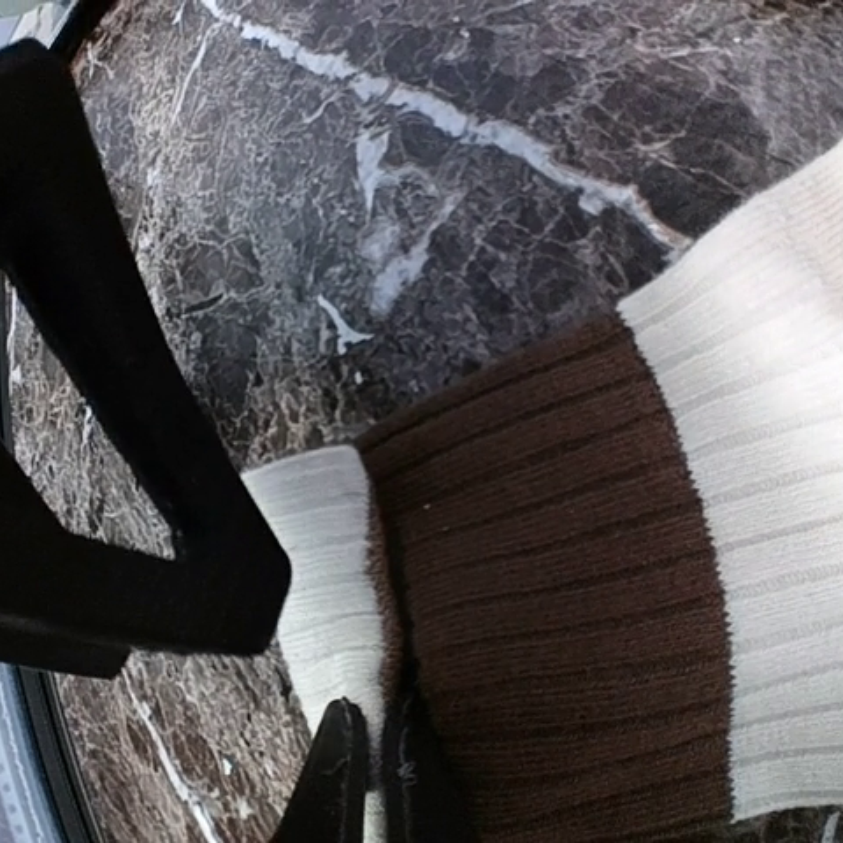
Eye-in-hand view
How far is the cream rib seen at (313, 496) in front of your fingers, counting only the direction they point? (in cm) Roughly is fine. 3cm
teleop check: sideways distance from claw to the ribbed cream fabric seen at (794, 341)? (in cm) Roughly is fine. right 5cm
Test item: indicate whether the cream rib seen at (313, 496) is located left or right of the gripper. left
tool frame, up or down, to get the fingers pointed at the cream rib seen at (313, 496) up
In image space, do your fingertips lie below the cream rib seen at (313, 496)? yes
